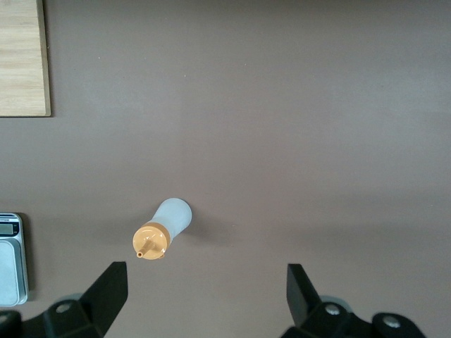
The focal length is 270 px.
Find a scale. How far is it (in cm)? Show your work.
Position in the image: (13, 265)
Opposite edges: (14, 213), (14, 305)
Apparent span = 305 − 213 = 92 px
True span ≈ 19.6 cm
Distance from the camera = focal length × true span ÷ apparent span = 270 × 19.6 ÷ 92 = 57.5 cm
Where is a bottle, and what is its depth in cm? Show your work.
Position in the image: (152, 239)
Opposite edges: (150, 219), (172, 239)
Apparent span = √((172 − 150)² + (239 − 219)²) = 30 px
True span ≈ 4.7 cm
Distance from the camera = focal length × true span ÷ apparent span = 270 × 4.7 ÷ 30 = 42.3 cm
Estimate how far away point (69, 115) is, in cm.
55.0
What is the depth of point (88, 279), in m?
0.592
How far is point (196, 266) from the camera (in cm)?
57.4
